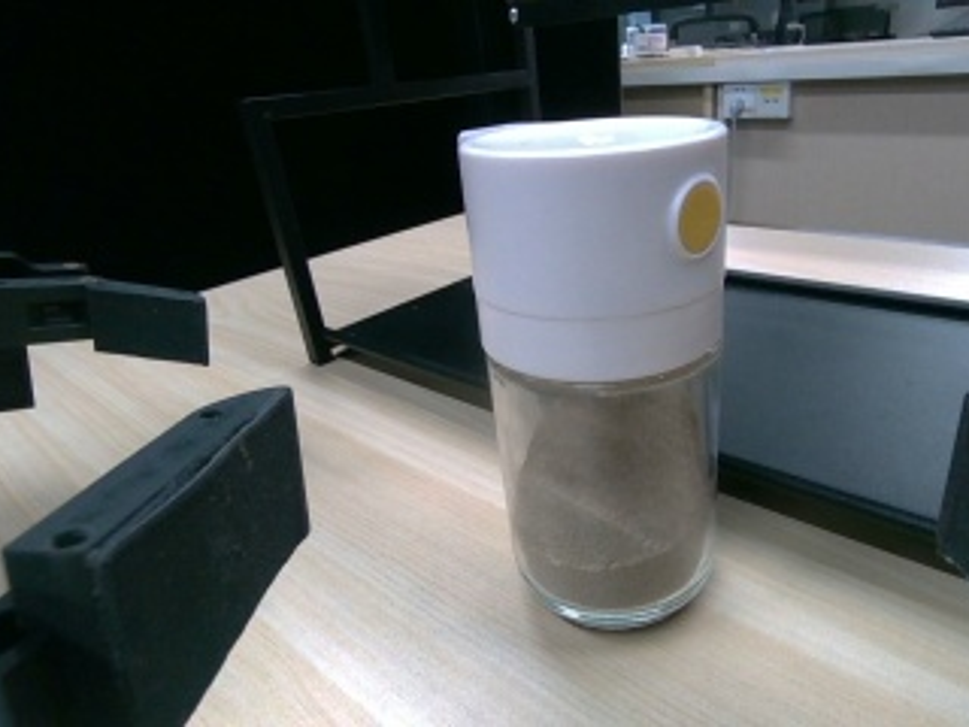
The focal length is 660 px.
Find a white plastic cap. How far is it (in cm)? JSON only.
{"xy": [595, 195], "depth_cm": 12.5}
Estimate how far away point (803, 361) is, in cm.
29.9
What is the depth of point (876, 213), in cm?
153.9
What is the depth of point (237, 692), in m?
0.17
